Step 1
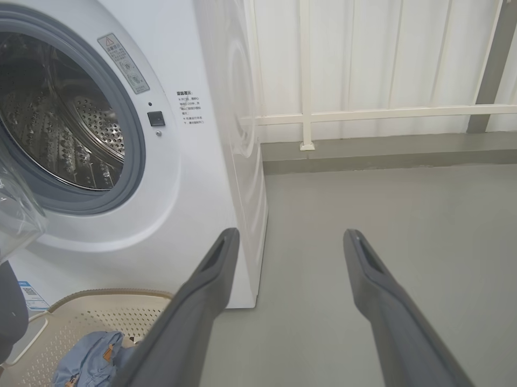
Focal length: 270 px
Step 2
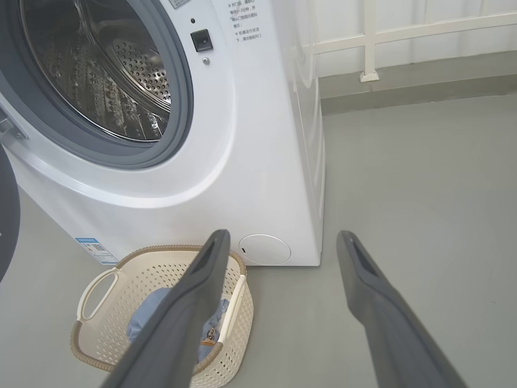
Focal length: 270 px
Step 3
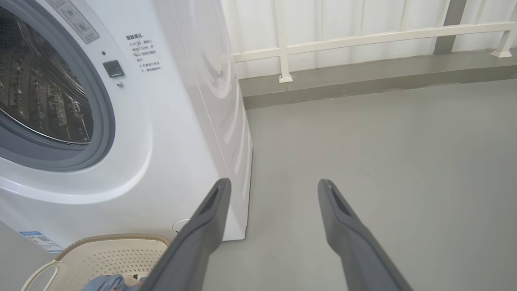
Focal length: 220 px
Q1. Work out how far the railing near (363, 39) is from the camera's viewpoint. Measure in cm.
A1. 96.1 cm

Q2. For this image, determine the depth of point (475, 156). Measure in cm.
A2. 60.4 cm

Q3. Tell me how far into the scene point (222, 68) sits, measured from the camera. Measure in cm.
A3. 49.5 cm

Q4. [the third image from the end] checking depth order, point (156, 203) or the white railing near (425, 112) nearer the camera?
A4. Point (156, 203)

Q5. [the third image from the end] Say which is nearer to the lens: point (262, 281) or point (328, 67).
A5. Point (262, 281)

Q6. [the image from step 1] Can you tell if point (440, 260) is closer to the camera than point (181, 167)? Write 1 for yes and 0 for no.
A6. 0

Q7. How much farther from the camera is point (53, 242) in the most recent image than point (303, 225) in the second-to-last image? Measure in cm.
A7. 10.0 cm

